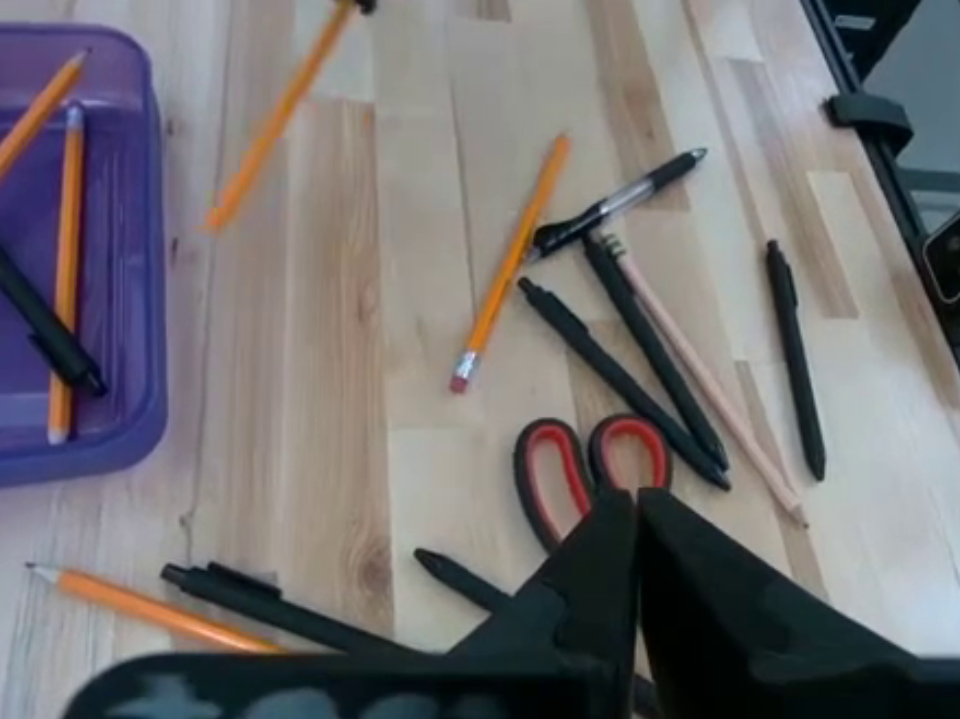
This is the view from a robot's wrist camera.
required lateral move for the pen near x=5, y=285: left
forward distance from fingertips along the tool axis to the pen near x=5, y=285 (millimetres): 192
